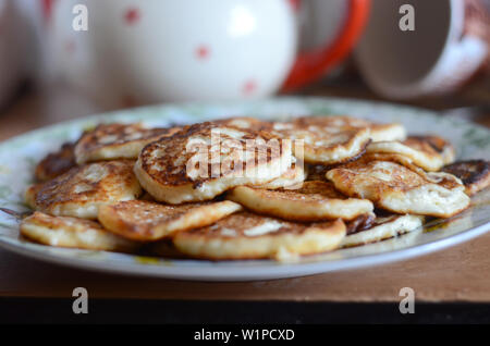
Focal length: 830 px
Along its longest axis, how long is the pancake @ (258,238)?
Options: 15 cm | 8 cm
8 cm
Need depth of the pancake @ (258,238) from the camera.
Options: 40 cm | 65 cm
40 cm
